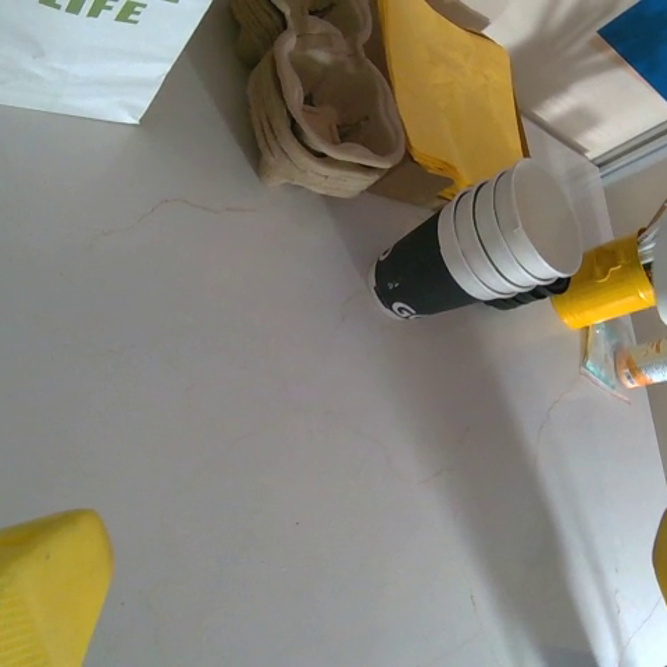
(1) If each half of the frame held a separate inventory, which half's inventory, left or right, would be missing the cup?
A. right B. left
Solution: B
(2) To put the cup dead centre, is aiming the camera a bit more to the right the correct fix?
A. yes B. no
Solution: A
